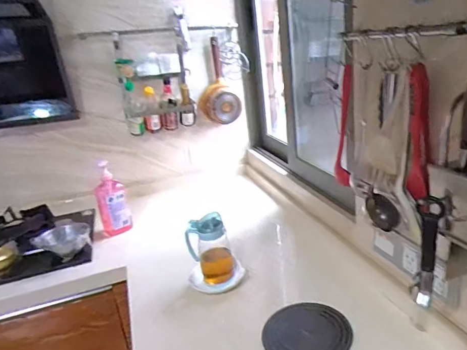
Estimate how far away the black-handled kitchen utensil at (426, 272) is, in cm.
56.7
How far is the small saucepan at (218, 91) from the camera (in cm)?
157.9
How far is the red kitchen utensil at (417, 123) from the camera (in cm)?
67.2
